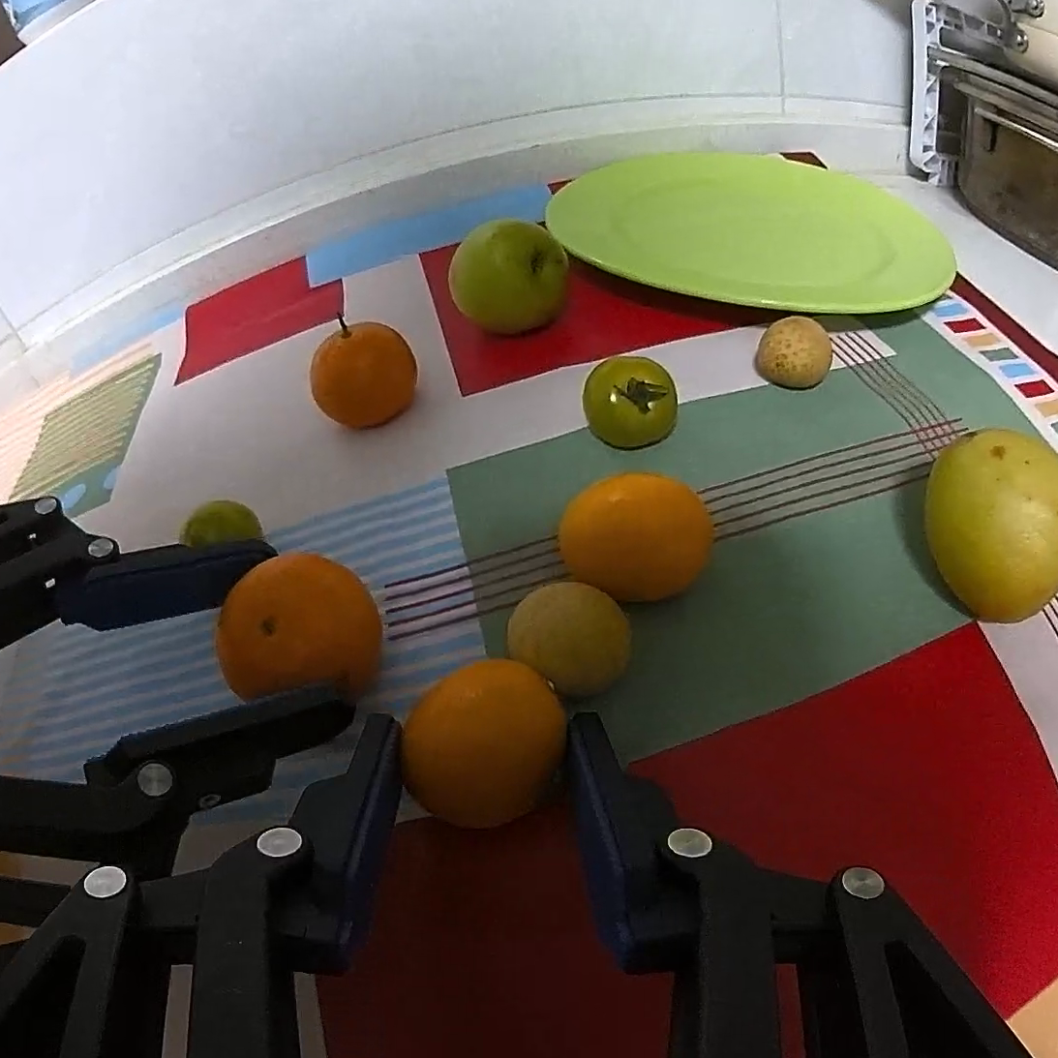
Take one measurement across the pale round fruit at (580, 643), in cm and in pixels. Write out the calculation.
True size: about 2.9 cm
Edge pixels: (522, 599), (623, 675)
Apparent size = sqrt((623 - 522)^2 + (675 - 599)^2) = 126 px
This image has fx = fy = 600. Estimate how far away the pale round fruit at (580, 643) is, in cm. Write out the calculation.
Depth = focal length * true size / apparent size = 600 * 2.9 / 126 = 13.8 cm
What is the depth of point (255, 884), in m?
0.066
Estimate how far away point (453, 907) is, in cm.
11.5
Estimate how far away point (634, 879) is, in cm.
6.9
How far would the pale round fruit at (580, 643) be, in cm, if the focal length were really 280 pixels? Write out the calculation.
Depth = focal length * true size / apparent size = 280 * 2.9 / 126 = 6.4 cm
